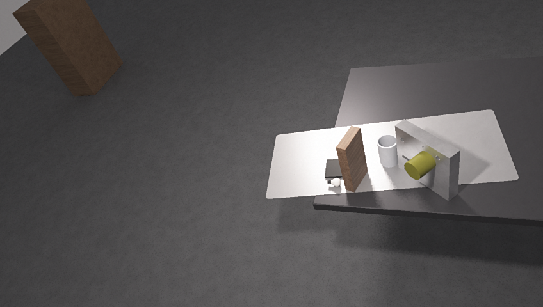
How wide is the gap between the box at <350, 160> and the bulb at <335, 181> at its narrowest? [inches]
0.7

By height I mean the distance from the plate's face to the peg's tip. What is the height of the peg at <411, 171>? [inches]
2.1

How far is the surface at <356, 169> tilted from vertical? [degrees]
0

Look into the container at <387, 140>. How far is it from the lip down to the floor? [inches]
3.0

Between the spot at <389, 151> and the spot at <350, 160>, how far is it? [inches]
5.2

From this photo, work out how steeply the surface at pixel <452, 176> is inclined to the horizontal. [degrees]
90

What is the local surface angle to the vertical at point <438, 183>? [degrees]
0

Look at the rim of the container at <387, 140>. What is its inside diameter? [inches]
1.9

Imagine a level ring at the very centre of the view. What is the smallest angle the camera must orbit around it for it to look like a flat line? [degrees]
42

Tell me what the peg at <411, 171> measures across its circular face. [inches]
2.0

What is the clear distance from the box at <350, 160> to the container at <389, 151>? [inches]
1.6

